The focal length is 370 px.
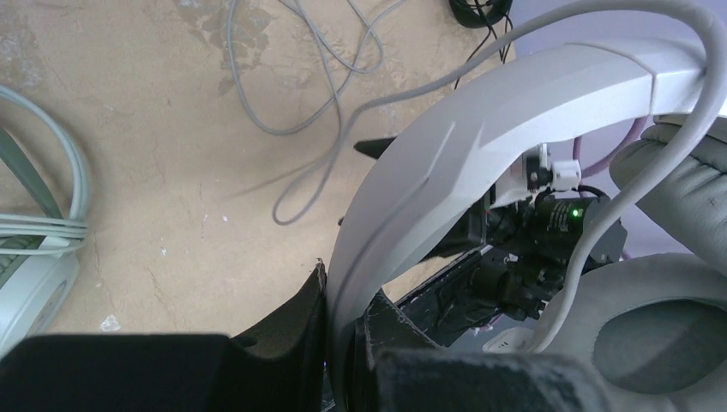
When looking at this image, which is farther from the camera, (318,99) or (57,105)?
(318,99)

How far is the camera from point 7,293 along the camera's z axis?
0.252m

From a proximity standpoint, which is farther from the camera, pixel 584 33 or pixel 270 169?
pixel 584 33

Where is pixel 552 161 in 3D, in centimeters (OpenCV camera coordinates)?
(13.7, -3.5, 27.3)

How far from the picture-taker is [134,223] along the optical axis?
372 millimetres

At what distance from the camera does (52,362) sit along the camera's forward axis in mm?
32

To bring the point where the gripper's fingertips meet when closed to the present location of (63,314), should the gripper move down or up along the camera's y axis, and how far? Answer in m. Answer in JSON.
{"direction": "down", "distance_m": 0.074}

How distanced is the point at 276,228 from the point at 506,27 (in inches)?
22.73

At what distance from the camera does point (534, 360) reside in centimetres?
3.4

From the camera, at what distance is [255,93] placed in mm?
433

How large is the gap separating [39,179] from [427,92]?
47.3cm

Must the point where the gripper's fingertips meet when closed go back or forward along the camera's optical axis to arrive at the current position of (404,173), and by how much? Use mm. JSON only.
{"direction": "back", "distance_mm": 57}

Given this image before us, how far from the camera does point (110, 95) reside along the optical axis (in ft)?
1.154

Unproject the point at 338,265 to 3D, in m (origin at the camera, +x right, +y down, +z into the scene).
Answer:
(-0.008, 0.015, 0.101)

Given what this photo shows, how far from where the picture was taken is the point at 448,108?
90 mm

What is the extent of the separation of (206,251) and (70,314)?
132 mm

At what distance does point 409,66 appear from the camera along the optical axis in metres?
0.566

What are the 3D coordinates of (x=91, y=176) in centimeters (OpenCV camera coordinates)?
(-26.6, -3.2, 34.9)

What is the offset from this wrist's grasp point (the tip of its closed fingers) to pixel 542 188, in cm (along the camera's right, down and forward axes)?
(14.2, -4.1, 13.5)

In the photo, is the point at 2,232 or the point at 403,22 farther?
the point at 403,22

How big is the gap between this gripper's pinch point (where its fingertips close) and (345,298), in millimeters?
52

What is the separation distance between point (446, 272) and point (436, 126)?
1.934 feet

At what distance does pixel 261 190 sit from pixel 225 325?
0.166 m

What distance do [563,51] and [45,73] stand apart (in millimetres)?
419

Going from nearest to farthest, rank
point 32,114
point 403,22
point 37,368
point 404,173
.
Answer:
point 37,368
point 404,173
point 32,114
point 403,22

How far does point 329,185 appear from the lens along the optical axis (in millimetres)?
502

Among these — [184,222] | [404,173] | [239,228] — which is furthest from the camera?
[239,228]
